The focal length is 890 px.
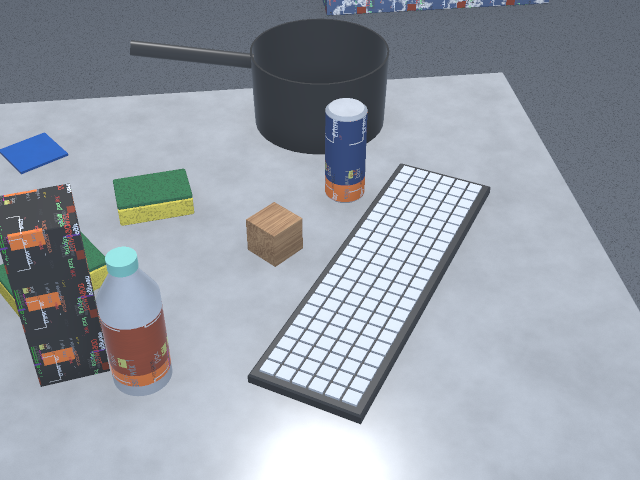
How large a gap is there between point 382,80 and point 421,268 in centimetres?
32.9

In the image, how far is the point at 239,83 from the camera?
2.966 m

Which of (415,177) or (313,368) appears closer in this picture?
(313,368)

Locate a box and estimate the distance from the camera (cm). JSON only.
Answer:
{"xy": [52, 283], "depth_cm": 86.2}

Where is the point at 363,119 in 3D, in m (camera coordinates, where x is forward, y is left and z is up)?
(1.113, -0.054, 0.150)

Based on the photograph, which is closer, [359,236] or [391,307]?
[391,307]

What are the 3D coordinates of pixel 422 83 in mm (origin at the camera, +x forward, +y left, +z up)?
(1434, -165, 251)

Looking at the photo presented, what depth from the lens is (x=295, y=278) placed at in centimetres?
107.3

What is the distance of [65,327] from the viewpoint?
901mm

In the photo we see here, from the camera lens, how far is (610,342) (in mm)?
991

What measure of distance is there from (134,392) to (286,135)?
483 mm

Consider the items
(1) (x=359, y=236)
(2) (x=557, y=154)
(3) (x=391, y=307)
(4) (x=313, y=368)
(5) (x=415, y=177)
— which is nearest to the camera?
(4) (x=313, y=368)

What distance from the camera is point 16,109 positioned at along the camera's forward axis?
137.3 centimetres

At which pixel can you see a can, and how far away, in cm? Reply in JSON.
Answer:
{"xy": [345, 149], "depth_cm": 112.9}

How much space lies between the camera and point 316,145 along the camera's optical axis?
49.88 inches

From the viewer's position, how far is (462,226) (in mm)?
1128

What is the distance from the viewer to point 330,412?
0.911 m

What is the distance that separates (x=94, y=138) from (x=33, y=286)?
1.626 feet

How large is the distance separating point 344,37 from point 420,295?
507 millimetres
